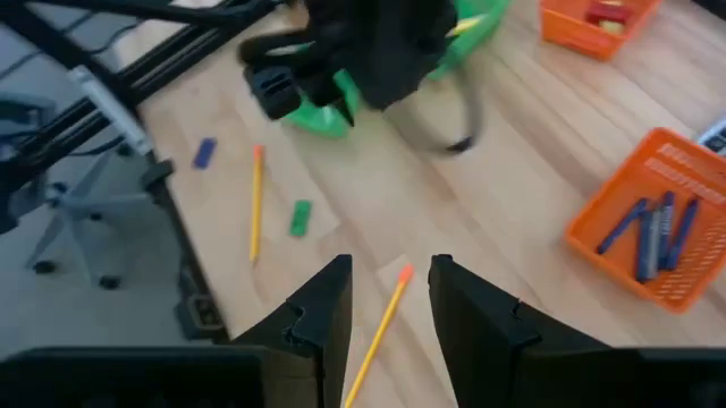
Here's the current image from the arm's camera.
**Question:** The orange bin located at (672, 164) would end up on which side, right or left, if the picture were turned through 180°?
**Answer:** Left

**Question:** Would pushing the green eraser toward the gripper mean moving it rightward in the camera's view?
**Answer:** Yes

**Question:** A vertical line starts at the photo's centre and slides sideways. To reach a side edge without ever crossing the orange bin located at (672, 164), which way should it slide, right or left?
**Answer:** Left

